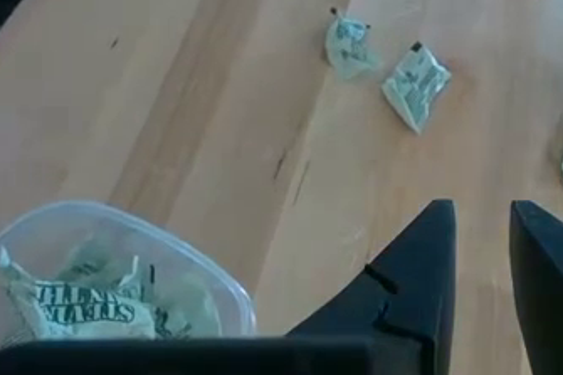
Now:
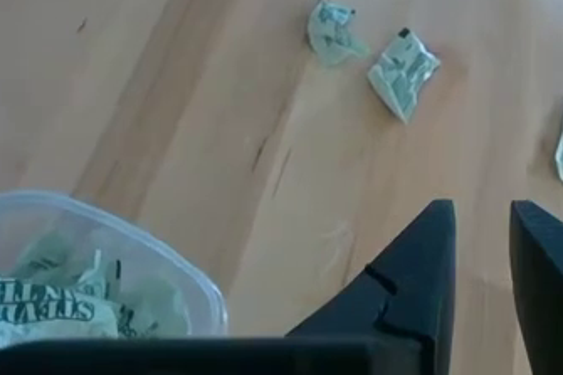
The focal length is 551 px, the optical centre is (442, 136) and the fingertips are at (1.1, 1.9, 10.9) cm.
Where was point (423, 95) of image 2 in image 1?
[435, 106]
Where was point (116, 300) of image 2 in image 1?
[152, 302]
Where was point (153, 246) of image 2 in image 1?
[184, 251]
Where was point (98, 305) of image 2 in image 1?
[137, 307]
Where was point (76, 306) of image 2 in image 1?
[118, 309]
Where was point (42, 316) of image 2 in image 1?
[89, 318]
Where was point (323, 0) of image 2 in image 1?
[339, 17]
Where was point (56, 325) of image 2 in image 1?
[100, 326]
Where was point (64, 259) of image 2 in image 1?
[103, 265]
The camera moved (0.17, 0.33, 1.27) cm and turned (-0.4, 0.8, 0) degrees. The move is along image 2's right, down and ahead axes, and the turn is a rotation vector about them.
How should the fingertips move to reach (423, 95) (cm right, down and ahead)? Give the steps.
Match in image 1: (435, 106)
Lens distortion: small
Corrected for the turn = (435, 106) rotated by (0.4, -0.8, 0) degrees = (427, 102)
Disparity in y = 102 - 95 = 7 px, too small to triangulate
Depth by eye ≈ 30.6 cm
Right of the camera = (x - centre x) * depth / focal length = (423 - 442) * 30.6 / 551 = -1.1 cm
Down from the camera = (y - centre y) * depth / focal length = (95 - 136) * 30.6 / 551 = -2.3 cm
Offset = (right, down, depth) - fingertips = (-1.1, -2.3, 30.6) - (1.1, 1.9, 10.9) = (-2.2, -4.2, 19.7) cm
If I closed now, would that point be between the fingertips? no
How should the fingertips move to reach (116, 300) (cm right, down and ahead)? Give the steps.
Match in image 1: (152, 302)
Lens distortion: small
Corrected for the turn = (152, 302) rotated by (0.4, -0.8, 0) degrees = (143, 299)
Disparity in x = 143 - 116 = 27 px
Pixels from centre = 143 - 442 = -299 px
Depth = (focal length * move right - pixels from centre * move ahead) / disparity = (551 * 0.17 - (-299) * 1.27) / 27 = (93.67 - (-379.73)) / 27 = 473.4 / 27 = 17.5 cm
Right of the camera = (x - centre x) * depth / focal length = (116 - 442) * 17.5 / 551 = -10.4 cm
Down from the camera = (y - centre y) * depth / focal length = (300 - 136) * 17.5 / 551 = 5.2 cm
Offset = (right, down, depth) - fingertips = (-10.4, 5.2, 17.5) - (1.1, 1.9, 10.9) = (-11.5, 3.3, 6.6) cm
If I closed now, would that point be between the fingertips? no
